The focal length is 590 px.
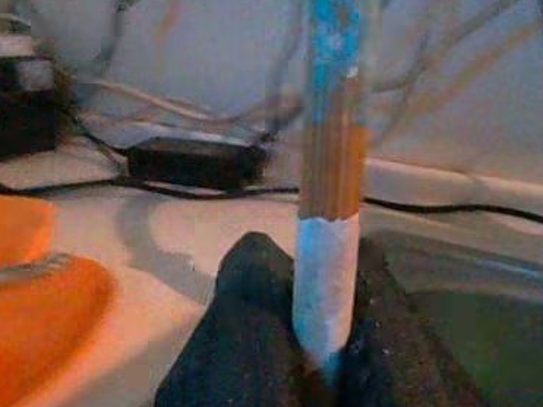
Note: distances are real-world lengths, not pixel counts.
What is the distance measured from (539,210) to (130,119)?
1.403 ft

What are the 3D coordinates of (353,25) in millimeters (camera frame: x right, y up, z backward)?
(10, 21, -69)

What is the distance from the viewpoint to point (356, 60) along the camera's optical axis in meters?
0.070

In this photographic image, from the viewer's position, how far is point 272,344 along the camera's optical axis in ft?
0.223

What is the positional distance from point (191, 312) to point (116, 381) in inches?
2.88

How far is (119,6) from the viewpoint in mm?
622

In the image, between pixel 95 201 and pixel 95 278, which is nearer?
pixel 95 278

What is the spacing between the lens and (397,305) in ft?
0.244

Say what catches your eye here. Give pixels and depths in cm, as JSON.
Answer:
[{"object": "chopstick", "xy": [334, 92], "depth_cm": 7.0}]

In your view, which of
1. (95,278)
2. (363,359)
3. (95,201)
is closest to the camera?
(363,359)

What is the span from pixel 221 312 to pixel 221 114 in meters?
0.521

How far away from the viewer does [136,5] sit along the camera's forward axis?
0.610 metres

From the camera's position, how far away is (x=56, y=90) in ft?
2.224

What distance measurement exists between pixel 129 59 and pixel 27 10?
0.193 meters

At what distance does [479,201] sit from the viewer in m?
0.472

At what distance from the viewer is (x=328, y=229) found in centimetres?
7.0

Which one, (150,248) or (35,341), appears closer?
(35,341)

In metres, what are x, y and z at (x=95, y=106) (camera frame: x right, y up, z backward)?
(-0.204, 0.113, -0.679)
